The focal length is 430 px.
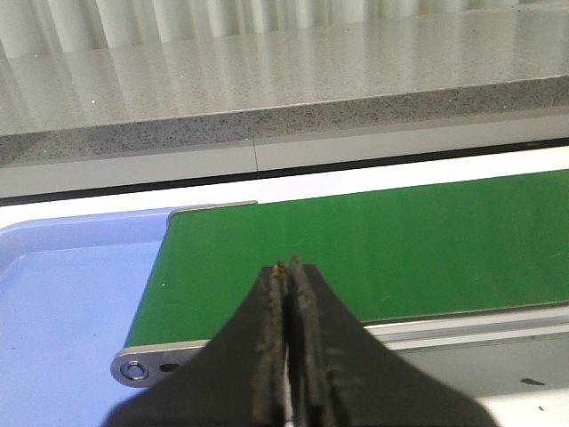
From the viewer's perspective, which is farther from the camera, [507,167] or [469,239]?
[507,167]

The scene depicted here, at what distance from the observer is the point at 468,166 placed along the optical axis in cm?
51.5

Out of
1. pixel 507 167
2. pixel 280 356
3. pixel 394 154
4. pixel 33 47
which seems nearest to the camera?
pixel 280 356

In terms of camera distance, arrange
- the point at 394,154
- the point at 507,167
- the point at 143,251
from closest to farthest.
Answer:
the point at 143,251
the point at 507,167
the point at 394,154

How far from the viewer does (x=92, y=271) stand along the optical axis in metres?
0.426

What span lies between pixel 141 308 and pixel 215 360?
0.737 ft

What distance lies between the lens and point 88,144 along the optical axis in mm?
541

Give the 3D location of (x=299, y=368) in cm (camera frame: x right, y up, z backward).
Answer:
(0.3, -3.6, -9.1)

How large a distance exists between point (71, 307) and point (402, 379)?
15.12 inches

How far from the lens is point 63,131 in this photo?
531 millimetres

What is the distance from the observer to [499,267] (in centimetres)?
27.4

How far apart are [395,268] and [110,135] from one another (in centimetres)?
39.9

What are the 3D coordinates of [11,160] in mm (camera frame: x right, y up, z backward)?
(-340, 41, -546)

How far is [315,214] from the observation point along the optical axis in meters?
0.352

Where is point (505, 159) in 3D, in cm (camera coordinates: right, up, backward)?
(25.9, 4.0, -51.7)

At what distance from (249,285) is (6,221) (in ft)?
1.288

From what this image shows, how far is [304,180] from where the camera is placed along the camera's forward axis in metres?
0.547

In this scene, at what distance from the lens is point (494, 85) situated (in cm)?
52.7

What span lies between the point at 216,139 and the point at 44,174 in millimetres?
226

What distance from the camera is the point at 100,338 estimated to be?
13.68 inches

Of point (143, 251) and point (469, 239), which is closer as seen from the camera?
point (469, 239)

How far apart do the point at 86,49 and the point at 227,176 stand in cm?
69.4

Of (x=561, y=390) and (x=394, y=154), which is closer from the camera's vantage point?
(x=561, y=390)
